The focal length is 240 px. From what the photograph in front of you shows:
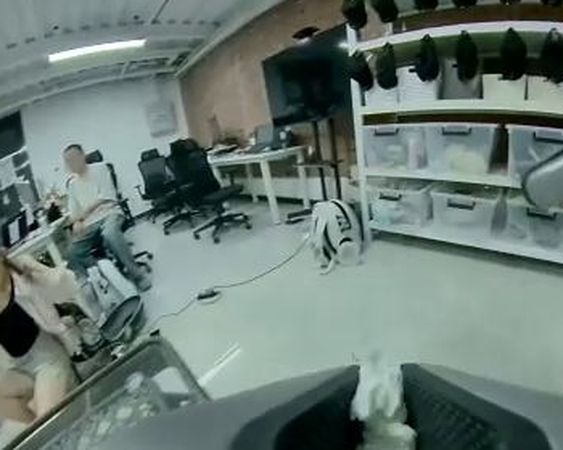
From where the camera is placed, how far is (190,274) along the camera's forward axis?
215.3cm

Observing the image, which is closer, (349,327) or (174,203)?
(349,327)

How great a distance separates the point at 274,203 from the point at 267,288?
1227 millimetres

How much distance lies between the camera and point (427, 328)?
92.5cm

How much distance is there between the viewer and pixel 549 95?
0.648 meters

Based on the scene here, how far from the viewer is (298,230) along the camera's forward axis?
95.18 inches

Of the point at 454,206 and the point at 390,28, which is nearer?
the point at 454,206

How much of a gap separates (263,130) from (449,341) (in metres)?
2.771

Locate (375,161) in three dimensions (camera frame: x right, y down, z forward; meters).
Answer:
(0.618, -0.451, 1.557)

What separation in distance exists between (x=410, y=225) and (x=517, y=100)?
1.051m

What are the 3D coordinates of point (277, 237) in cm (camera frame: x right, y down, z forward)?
(-4.1, 11.5, 240.5)

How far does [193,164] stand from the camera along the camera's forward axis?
291.1 cm

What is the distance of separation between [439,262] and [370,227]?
24.42 inches

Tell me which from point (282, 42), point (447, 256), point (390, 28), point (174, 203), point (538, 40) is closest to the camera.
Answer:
point (538, 40)

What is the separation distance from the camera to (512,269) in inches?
40.57

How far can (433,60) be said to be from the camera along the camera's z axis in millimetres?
1002

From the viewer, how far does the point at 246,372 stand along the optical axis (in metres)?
1.054
